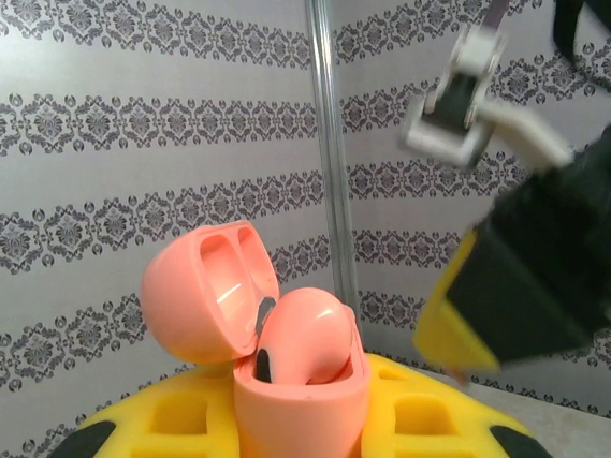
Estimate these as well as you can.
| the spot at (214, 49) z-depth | 68 cm. |
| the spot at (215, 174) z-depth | 68 cm. |
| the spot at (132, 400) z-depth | 7 cm. |
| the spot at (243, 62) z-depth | 72 cm. |
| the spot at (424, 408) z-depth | 7 cm. |
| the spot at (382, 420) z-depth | 6 cm. |
